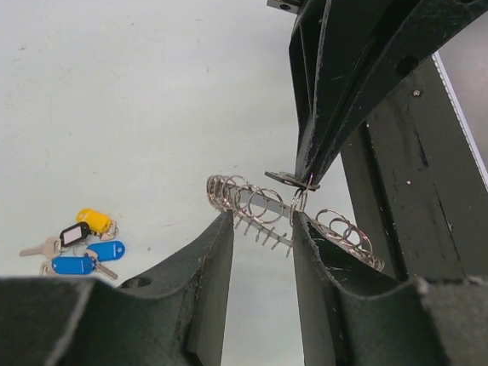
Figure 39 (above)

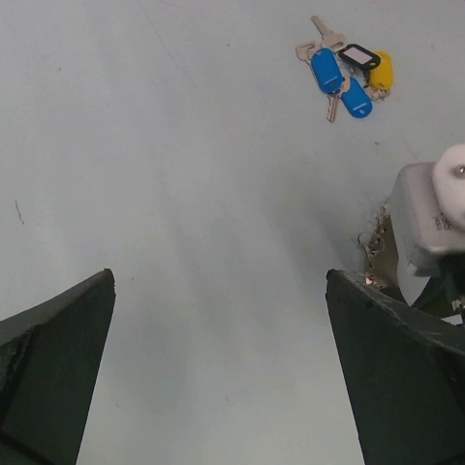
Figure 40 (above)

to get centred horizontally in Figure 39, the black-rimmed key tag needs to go right.
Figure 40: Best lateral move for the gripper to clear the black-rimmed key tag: left.
